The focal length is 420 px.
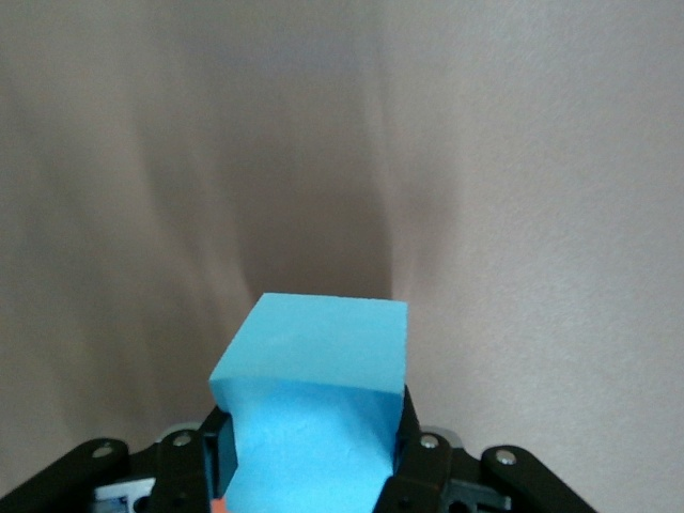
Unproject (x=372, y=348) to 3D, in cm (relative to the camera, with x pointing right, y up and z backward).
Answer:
(0.9, -2.8, -13.1)

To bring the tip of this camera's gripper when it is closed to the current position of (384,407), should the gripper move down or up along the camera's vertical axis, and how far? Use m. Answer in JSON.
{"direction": "up", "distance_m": 0.021}

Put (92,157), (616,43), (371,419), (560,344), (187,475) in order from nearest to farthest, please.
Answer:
(187,475) → (371,419) → (616,43) → (560,344) → (92,157)

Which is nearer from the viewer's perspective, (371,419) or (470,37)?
(371,419)

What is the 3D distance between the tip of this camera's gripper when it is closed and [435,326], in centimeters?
7.0

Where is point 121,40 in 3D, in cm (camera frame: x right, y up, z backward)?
(-10.6, 10.5, -19.4)

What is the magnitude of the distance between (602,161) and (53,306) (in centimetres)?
29.6

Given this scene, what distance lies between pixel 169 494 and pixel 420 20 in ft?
0.59

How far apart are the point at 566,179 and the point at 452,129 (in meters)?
0.05

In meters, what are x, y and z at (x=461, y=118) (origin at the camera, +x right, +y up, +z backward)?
(0.048, 0.059, -0.172)

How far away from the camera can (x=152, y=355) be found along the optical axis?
0.24 metres

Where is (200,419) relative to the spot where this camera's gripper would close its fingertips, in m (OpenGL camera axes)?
(-0.075, -0.031, -0.079)

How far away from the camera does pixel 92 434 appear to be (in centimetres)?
26.6

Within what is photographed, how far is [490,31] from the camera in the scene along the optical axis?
0.16m

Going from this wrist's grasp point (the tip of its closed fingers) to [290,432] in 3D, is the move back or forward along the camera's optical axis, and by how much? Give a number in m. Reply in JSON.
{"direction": "back", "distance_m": 0.043}

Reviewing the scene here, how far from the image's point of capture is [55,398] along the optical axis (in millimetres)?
265

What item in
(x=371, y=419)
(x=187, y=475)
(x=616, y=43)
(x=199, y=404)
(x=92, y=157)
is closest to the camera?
(x=187, y=475)

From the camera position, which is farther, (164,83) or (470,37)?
(164,83)

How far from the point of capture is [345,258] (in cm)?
19.8

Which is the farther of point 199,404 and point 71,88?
point 199,404

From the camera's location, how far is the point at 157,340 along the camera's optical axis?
235mm

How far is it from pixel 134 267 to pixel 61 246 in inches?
1.85

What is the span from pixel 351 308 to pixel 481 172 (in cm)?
8.1

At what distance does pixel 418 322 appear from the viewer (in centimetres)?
19.9

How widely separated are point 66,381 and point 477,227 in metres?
0.26

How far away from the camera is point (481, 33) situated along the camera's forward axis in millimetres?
162

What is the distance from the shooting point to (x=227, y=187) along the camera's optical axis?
20.2cm
